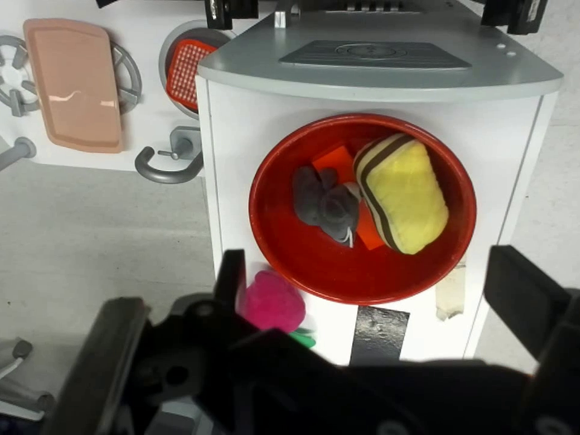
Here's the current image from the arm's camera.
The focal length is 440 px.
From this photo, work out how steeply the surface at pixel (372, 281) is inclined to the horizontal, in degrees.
51

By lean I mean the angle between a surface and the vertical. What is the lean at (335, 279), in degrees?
32

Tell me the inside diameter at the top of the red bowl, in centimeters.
14.8

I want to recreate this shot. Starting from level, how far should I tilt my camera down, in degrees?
57

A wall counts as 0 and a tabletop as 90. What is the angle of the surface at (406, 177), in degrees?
70

